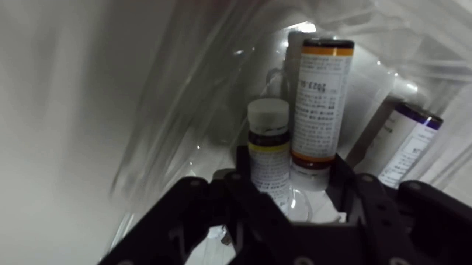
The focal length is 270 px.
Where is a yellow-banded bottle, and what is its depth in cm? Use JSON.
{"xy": [269, 160], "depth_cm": 14.8}
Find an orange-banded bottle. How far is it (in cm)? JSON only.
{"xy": [320, 102], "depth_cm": 13.2}
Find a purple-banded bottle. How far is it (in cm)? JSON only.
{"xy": [407, 143], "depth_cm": 15.2}
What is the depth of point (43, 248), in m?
0.210
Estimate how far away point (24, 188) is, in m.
0.187
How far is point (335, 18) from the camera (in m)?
0.145
